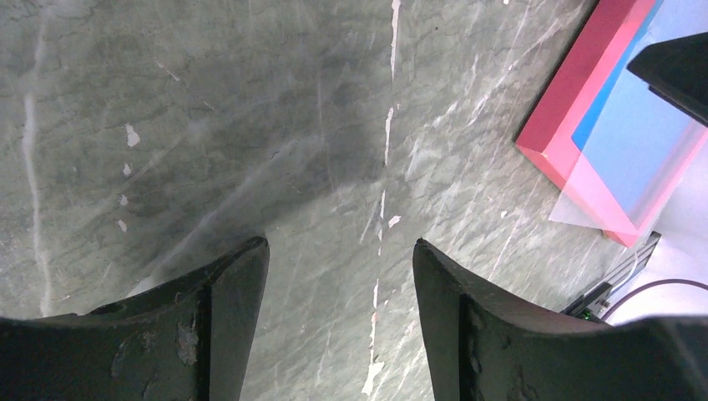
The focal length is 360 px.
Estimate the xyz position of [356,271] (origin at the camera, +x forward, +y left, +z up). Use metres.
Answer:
(0.197, -0.002, -0.038)

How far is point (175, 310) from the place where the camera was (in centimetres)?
7.5

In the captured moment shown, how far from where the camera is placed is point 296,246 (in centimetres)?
16.5

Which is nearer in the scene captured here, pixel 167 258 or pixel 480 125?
pixel 167 258

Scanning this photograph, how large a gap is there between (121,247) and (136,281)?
0.016m

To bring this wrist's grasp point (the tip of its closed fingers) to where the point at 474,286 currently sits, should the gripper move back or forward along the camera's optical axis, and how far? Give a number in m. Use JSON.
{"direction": "back", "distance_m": 0.055}

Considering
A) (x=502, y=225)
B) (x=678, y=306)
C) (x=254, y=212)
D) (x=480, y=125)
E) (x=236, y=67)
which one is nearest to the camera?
(x=236, y=67)

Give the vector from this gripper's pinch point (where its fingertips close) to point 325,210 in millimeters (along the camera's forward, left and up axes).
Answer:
(16, 7, 14)

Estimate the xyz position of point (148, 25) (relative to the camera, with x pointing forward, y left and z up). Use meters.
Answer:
(0.099, 0.057, 0.049)

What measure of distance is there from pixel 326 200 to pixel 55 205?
0.095 meters

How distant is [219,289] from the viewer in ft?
0.317

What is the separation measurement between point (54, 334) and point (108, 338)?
0.010m

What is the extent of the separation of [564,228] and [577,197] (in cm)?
9.5

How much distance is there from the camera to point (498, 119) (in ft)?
0.693

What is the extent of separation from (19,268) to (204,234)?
0.173 feet

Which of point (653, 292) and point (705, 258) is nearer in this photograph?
point (705, 258)

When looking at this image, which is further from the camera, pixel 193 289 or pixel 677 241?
pixel 677 241

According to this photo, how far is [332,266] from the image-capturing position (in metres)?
0.184

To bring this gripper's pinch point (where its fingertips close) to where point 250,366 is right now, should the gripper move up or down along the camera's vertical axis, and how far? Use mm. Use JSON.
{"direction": "down", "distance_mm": 65}

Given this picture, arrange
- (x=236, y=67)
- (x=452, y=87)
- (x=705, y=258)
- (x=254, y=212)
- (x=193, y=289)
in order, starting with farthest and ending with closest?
(x=705, y=258)
(x=452, y=87)
(x=254, y=212)
(x=236, y=67)
(x=193, y=289)

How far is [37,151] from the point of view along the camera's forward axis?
9.7cm

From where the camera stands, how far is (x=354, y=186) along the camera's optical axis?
0.169 meters

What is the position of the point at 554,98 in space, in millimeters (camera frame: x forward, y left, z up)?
(217, -122, 63)

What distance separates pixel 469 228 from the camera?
0.809 feet

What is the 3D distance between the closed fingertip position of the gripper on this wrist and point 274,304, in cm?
5.0

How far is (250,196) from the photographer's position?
0.140m

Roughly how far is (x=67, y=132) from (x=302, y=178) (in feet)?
0.257
